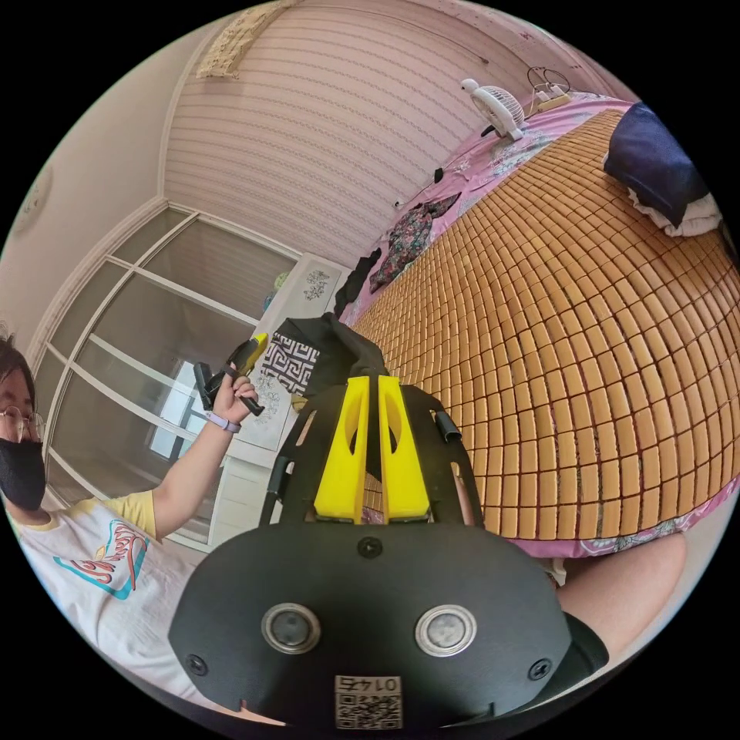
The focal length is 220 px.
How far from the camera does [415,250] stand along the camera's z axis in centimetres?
78.7

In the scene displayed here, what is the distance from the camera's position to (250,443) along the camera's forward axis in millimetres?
1170

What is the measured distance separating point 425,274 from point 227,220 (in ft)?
7.609

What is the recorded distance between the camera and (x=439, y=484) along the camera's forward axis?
6.4cm

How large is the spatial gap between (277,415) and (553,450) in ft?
4.547

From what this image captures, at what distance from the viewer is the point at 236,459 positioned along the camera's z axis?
1214 millimetres

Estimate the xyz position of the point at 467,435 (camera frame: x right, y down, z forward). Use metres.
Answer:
(0.155, 0.095, 0.321)

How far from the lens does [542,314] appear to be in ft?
0.853

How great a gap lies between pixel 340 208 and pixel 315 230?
33.9 cm

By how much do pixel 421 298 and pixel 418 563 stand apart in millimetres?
681

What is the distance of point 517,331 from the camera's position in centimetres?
29.5

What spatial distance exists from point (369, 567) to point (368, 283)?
1448 mm

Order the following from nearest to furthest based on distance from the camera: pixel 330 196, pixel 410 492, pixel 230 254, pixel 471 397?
pixel 410 492 < pixel 471 397 < pixel 330 196 < pixel 230 254

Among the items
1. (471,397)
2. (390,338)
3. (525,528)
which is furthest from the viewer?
(390,338)

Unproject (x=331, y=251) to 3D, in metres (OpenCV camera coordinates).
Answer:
(-0.409, -1.258, 1.936)

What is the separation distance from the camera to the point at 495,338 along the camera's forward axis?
33.7 cm

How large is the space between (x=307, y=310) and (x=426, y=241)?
1.208m

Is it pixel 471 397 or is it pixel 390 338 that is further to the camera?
pixel 390 338

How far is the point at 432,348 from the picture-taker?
0.503m

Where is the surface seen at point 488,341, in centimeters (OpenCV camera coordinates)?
(20.8, -6.3, 35.0)

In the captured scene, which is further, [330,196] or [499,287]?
[330,196]

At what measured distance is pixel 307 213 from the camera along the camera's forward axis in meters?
1.601

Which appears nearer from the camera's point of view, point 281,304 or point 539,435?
point 539,435
